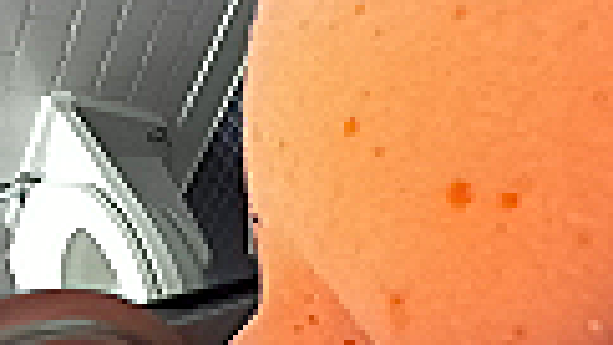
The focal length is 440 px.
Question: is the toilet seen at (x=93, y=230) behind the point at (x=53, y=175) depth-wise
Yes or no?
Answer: No

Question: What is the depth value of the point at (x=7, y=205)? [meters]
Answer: Approximately 1.071 meters

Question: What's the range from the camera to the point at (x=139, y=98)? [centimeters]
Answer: Approximately 106.7 centimeters

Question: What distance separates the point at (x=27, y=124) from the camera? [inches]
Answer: Approximately 38.7 inches

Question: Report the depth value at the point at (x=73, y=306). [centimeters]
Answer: Approximately 15.6 centimeters

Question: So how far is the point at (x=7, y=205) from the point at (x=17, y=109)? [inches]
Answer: Approximately 10.0 inches

